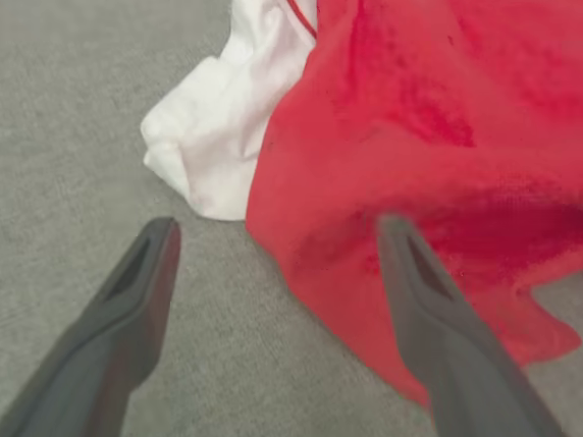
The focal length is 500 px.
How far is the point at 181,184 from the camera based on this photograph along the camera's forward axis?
0.194m

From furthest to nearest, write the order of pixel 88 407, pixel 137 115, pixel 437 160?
pixel 137 115, pixel 437 160, pixel 88 407

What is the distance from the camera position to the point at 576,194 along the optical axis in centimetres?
13.9

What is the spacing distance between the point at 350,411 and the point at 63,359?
0.122 m

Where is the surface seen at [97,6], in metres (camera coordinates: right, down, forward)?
(-0.107, -0.116, 0.266)

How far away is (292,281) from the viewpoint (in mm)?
178

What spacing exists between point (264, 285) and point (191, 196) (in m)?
0.046

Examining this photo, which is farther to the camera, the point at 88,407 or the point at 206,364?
the point at 206,364

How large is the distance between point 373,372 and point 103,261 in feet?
0.349

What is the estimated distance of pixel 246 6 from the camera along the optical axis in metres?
0.230

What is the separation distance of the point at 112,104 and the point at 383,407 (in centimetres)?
17.2

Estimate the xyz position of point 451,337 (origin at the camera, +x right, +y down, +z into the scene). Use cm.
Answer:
(2.4, 1.8, 7.5)

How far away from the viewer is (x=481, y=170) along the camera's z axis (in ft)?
0.474

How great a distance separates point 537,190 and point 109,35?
218mm

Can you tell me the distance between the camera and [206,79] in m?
0.212

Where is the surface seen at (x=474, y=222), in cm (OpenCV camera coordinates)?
(5.9, 0.1, 16.0)

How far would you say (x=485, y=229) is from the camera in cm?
16.2

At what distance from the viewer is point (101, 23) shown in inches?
10.14

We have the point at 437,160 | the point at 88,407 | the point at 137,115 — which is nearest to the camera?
the point at 88,407

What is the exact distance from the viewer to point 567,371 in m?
0.186

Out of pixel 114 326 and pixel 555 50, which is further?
pixel 555 50

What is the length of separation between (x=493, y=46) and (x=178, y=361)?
0.639 feet
